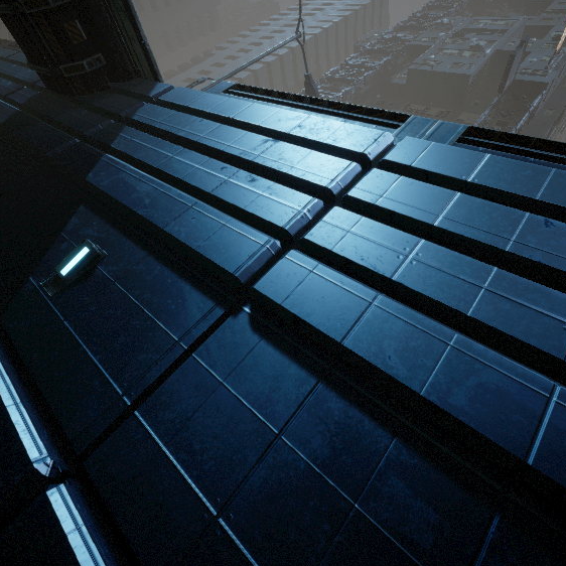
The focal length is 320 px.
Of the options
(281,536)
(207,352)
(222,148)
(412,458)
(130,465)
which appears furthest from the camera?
(222,148)

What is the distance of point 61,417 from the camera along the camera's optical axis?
3.23m

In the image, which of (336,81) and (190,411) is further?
(336,81)

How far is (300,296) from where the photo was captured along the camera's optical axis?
11.3 ft

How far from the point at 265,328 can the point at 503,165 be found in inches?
146

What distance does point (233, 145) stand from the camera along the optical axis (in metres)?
5.61

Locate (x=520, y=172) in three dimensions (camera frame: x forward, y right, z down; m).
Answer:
(4.09, 2.96, -1.39)

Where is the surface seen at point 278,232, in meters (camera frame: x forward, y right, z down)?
(4.17, -0.06, -0.67)

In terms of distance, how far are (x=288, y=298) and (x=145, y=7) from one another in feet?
262

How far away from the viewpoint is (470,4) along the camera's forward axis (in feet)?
158

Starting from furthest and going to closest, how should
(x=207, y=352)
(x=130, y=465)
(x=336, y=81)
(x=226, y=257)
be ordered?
(x=336, y=81) > (x=226, y=257) > (x=207, y=352) > (x=130, y=465)

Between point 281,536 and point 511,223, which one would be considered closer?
point 281,536

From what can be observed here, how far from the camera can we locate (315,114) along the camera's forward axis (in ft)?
22.2

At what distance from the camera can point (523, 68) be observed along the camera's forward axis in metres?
28.5

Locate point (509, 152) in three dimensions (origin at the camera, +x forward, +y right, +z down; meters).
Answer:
(5.19, 3.60, -2.09)

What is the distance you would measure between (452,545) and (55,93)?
12.9m

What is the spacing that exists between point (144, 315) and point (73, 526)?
2.01 meters

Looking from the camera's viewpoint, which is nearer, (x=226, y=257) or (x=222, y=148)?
(x=226, y=257)

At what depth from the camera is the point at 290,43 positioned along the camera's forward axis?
51086 millimetres

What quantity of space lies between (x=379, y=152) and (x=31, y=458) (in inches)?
219

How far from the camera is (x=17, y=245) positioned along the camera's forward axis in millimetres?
5136

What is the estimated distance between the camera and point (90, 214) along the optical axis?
536 cm

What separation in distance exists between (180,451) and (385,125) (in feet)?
20.8
